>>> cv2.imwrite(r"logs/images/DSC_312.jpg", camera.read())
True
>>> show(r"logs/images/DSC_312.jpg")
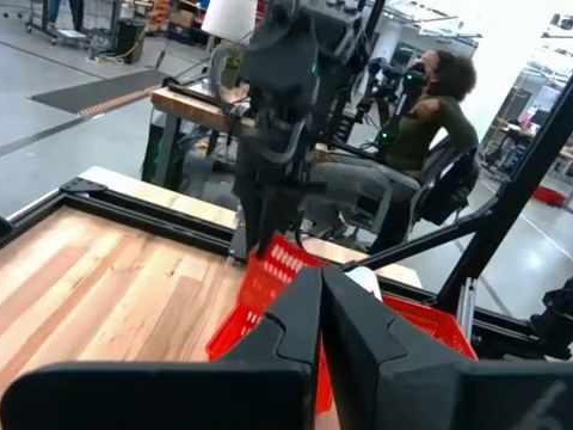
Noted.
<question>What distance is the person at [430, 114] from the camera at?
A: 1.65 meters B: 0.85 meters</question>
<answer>A</answer>
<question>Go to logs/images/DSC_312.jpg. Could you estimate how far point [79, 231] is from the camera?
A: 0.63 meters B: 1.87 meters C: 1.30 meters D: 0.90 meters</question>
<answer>A</answer>
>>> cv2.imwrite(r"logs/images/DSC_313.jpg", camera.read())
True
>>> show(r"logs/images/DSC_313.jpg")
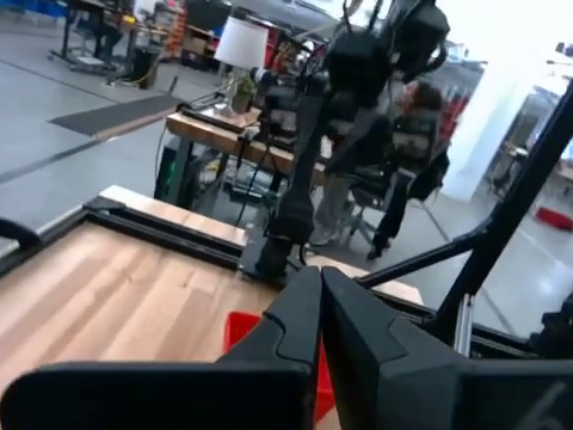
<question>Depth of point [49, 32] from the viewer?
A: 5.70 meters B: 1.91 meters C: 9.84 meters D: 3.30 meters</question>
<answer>A</answer>
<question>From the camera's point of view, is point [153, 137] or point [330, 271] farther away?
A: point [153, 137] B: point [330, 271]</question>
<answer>A</answer>
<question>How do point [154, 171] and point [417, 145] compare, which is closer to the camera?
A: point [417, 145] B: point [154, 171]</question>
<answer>A</answer>
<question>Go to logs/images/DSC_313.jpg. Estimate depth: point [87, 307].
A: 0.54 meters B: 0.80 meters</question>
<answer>A</answer>
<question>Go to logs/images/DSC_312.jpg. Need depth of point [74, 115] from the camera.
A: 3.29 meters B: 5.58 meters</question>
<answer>A</answer>
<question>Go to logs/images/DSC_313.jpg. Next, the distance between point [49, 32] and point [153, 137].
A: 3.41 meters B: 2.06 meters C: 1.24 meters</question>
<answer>A</answer>
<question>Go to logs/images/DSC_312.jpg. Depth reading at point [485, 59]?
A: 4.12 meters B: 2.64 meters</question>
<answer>A</answer>
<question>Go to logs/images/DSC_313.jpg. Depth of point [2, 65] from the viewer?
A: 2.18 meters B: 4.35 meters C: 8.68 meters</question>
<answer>B</answer>
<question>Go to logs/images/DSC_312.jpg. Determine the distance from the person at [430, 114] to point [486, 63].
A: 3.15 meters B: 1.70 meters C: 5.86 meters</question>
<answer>A</answer>
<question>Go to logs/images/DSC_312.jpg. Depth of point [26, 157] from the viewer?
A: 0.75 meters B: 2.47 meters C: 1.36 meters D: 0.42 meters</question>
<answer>B</answer>
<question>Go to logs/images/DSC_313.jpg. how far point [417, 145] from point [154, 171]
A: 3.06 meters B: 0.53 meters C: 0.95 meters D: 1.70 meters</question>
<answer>A</answer>
